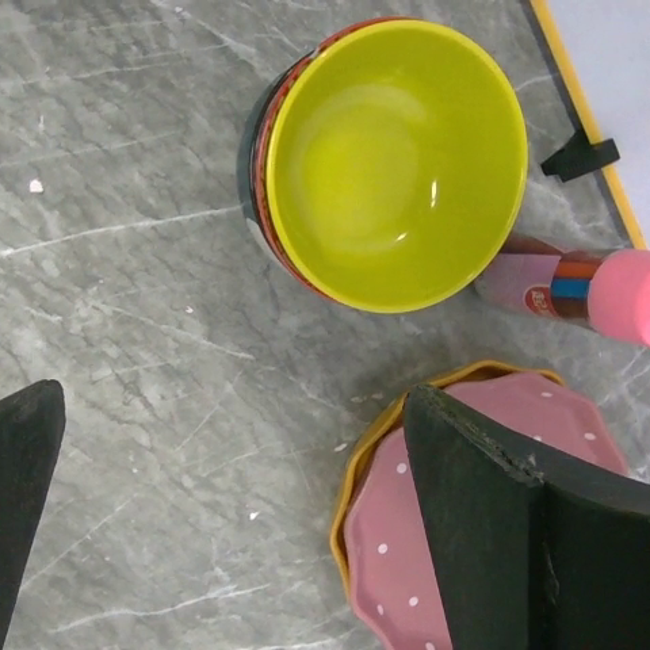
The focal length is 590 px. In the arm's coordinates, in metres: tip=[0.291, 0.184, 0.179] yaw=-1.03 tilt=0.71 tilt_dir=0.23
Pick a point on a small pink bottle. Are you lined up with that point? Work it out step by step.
Small pink bottle: at (645, 297)
Going straight down, the gripper lands at: (165, 294)
Gap right in the image ≈ 0.189 m
Gap up in the image ≈ 0.009 m
Image right, in the arm's axes = (cos(yaw), sin(yaw)) = (cos(-1.03), sin(-1.03)) = (0.515, -0.857)
Image up, in the arm's axes = (-sin(yaw), cos(yaw)) = (0.857, 0.515)
Move = gap right × image right + gap up × image up = 0.189 × (0.515, -0.857) + 0.009 × (0.857, 0.515) = (0.105, -0.157) m
New position = tip + move = (0.291, 0.184) + (0.105, -0.157) = (0.396, 0.027) m
Length of the move = √(0.105² + (-0.157)²) = 0.189 m
Lined up (within 0.02 m)? 0.189 ≥ 0.02, so no
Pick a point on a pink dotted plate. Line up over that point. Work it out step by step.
Pink dotted plate: at (542, 409)
Going straight down, the gripper lands at: (165, 294)
Gap right in the image ≈ 0.229 m
Gap up in the image ≈ -0.078 m
Image right, in the arm's axes = (cos(yaw), sin(yaw)) = (cos(-1.03), sin(-1.03)) = (0.515, -0.857)
Image up, in the arm's axes = (-sin(yaw), cos(yaw)) = (0.857, 0.515)
Move = gap right × image right + gap up × image up = 0.229 × (0.515, -0.857) + (-0.078) × (0.857, 0.515) = (0.051, -0.236) m
New position = tip + move = (0.291, 0.184) + (0.051, -0.236) = (0.342, -0.052) m
Length of the move = √(0.051² + (-0.236)²) = 0.241 m
Lined up to begin with (within 0.02 m)? 0.241 ≥ 0.02, so no
